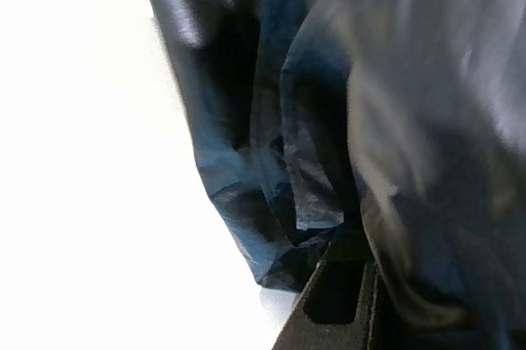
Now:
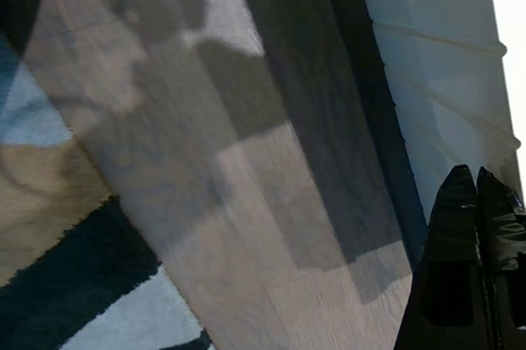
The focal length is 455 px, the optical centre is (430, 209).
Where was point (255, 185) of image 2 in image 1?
out of view
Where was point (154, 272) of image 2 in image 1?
out of view
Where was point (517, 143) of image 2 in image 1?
out of view
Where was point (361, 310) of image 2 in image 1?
out of view
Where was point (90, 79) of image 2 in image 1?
out of view
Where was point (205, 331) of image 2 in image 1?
out of view
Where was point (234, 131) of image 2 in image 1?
out of view
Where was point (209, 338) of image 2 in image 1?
out of view
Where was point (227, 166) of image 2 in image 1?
out of view
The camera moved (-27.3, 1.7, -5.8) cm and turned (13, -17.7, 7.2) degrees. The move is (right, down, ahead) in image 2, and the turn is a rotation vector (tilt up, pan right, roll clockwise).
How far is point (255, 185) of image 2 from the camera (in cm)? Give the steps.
Match in image 1: out of view, so can't triangulate
Estimated depth ≈ 49.4 cm
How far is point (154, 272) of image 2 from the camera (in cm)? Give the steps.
Match in image 1: out of view, so can't triangulate
Estimated depth ≈ 49.2 cm
